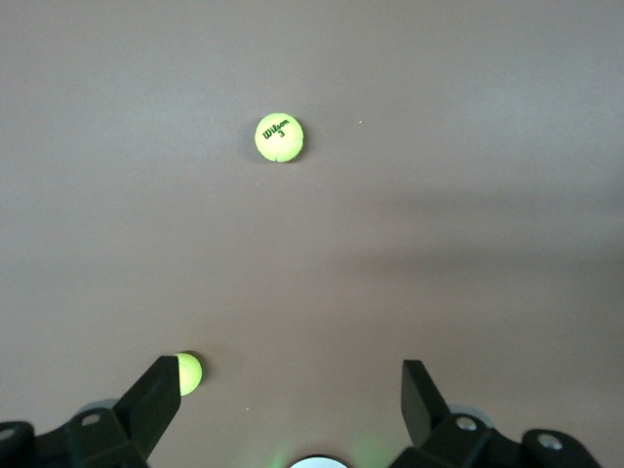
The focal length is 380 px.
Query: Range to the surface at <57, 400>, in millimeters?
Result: 673 millimeters.
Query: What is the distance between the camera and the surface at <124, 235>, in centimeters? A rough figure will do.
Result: 61 centimeters.
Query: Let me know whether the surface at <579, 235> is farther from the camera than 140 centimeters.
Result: Nope.
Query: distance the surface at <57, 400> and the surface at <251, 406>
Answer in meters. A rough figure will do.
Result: 0.35 meters.
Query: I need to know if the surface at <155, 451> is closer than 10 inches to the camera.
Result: Nope.
